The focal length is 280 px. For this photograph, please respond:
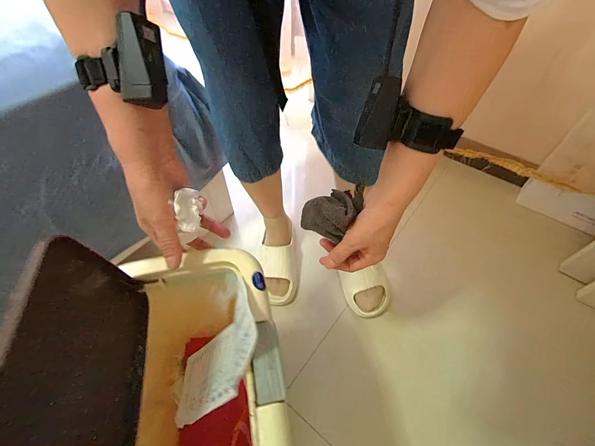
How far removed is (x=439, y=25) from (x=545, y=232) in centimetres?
81.4

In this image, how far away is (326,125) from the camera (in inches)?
20.29

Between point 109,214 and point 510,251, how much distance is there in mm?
1050

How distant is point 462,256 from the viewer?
3.078 feet

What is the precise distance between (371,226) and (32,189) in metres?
0.485

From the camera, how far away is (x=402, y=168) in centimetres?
30.1

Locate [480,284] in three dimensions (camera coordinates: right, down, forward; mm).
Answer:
(562, 189, 866)

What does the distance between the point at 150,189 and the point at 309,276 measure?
1.603 ft

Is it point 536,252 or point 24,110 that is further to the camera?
point 536,252

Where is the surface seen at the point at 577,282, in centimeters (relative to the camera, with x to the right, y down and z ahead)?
(68.1, 14.4, 68.7)

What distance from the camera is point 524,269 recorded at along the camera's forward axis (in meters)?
0.804

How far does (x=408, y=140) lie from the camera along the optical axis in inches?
11.51

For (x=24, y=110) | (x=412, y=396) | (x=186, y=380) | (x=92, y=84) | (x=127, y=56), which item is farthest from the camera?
(x=412, y=396)

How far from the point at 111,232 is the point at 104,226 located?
19 mm

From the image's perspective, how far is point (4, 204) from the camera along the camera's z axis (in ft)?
1.303

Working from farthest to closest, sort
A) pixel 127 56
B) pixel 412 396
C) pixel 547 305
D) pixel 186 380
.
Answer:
pixel 547 305 > pixel 412 396 > pixel 186 380 > pixel 127 56

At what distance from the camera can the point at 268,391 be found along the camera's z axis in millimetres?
256

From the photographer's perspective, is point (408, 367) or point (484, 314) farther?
point (484, 314)

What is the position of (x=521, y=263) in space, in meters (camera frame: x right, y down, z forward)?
(0.648, 0.116, 0.818)

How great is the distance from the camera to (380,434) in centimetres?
52.5

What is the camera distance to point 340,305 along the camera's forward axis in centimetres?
66.2

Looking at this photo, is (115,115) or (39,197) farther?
(39,197)

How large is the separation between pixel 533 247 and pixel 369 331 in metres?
0.568
